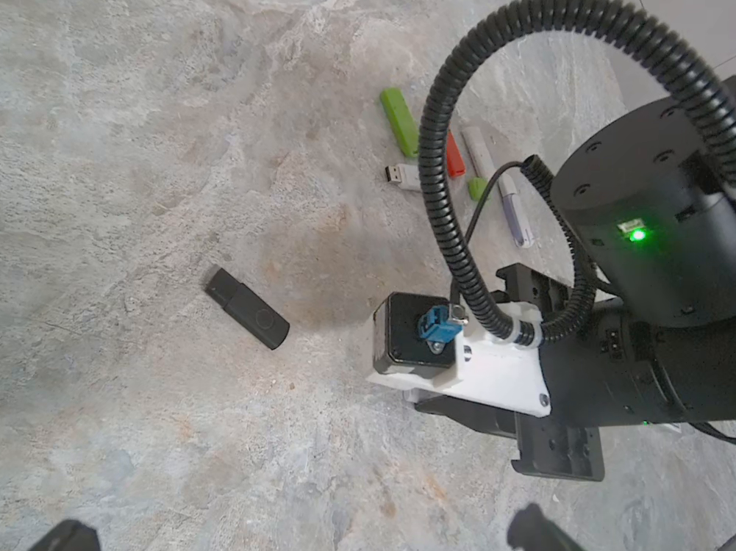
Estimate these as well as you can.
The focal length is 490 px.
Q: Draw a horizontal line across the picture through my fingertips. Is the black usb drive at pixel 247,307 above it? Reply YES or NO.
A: YES.
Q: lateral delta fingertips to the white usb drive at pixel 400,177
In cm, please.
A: right by 7.0
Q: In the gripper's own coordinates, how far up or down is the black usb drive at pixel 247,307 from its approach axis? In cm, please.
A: down by 6.0
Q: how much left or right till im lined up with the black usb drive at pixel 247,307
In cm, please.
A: left by 3.5
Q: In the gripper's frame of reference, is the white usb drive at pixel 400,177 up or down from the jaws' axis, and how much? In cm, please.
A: down by 3.2
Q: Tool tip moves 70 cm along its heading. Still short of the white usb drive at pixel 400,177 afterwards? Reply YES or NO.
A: NO.
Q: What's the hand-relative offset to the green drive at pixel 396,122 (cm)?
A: right by 7.0, up by 0.0 and forward by 33.2
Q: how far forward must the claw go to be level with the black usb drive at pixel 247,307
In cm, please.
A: 17.2
